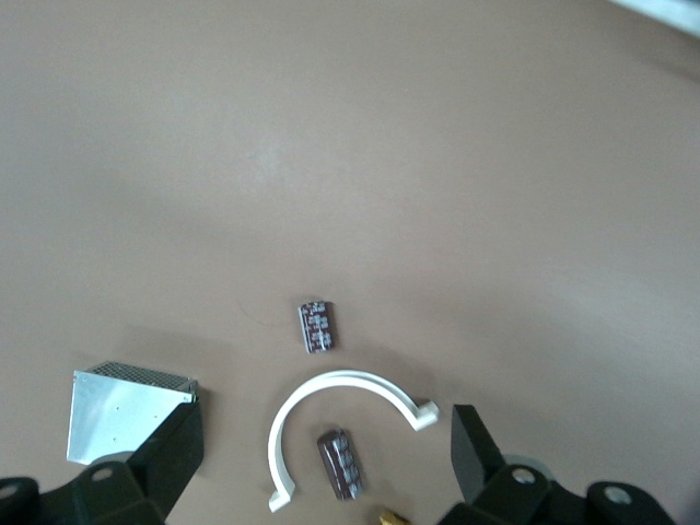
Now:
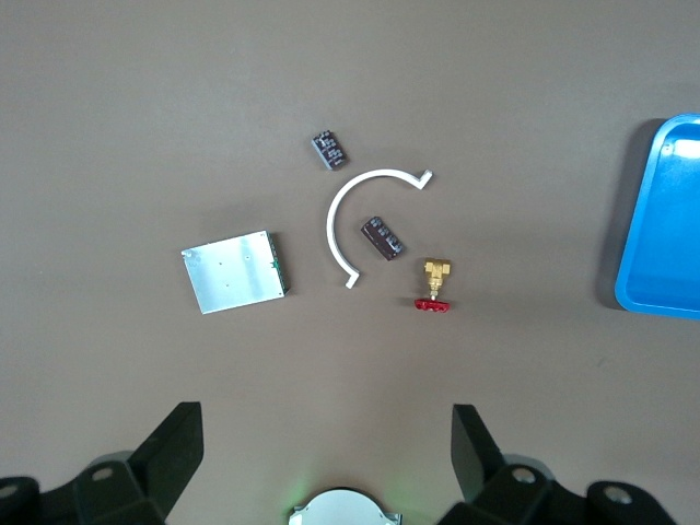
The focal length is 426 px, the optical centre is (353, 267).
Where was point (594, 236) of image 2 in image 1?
out of view
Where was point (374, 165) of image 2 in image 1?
[368, 366]
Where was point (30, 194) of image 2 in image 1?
out of view
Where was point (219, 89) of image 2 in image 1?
[214, 190]
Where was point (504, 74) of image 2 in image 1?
[578, 327]
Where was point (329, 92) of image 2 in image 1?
[348, 253]
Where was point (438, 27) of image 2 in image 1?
[516, 235]
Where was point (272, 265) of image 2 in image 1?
hidden
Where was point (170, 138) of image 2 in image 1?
[129, 220]
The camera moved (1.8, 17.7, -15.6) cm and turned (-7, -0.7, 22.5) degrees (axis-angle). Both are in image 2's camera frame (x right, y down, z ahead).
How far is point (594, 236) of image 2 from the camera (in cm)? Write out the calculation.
Same point in image 1: out of view, so can't triangulate
Depth: about 59.7 cm
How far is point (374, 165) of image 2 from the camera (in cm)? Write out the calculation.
Same point in image 1: (368, 366)
Lens distortion: small
Corrected for the turn = (368, 366) rotated by (7, 0.7, -22.5) degrees = (399, 300)
Disparity in y = 300 - 165 = 135 px
Pixels from centre = 300 - 267 = 33 px
Depth = (focal length * move down - pixels from centre * move ahead) / disparity = (426 * 17.7 - 33 * (-15.6)) / 135 = (7540.2 - (-514.8)) / 135 = 8055 / 135 = 59.7 cm
